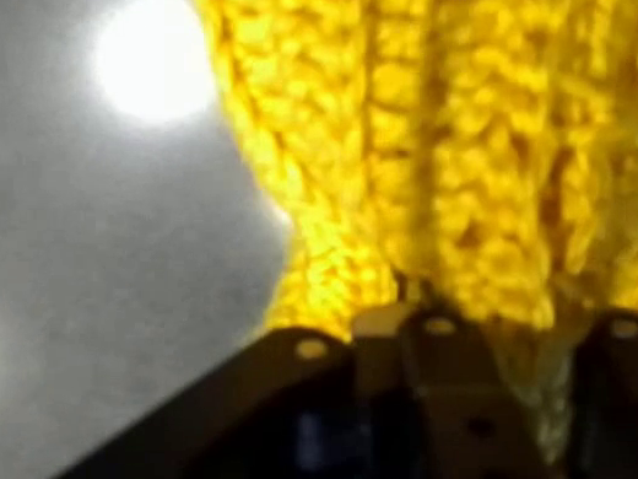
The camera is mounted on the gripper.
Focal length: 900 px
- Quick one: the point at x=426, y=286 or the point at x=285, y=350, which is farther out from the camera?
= point at x=426, y=286
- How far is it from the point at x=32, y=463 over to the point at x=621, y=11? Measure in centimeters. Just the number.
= 23.2
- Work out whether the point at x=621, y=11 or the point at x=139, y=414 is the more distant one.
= point at x=139, y=414
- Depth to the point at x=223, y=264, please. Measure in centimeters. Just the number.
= 26.0
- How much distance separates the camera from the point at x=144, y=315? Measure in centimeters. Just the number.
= 26.9
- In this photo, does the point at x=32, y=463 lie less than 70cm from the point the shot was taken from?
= Yes
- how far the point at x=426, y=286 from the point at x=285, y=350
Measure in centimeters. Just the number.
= 3.0
